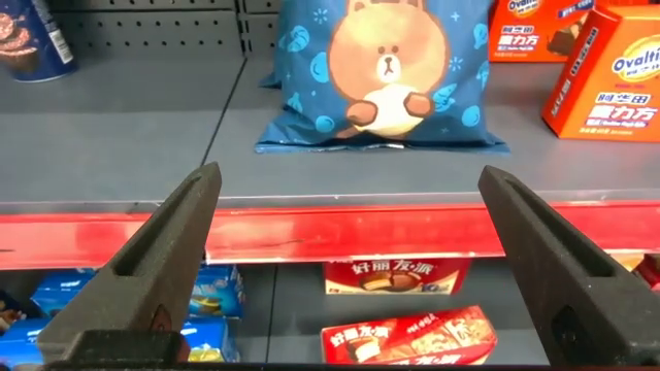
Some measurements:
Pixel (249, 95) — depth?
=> That's 367 mm.
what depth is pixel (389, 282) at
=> It's 652 mm away.
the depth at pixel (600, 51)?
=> That's 254 mm.
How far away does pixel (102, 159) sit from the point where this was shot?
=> Roughly 280 mm.
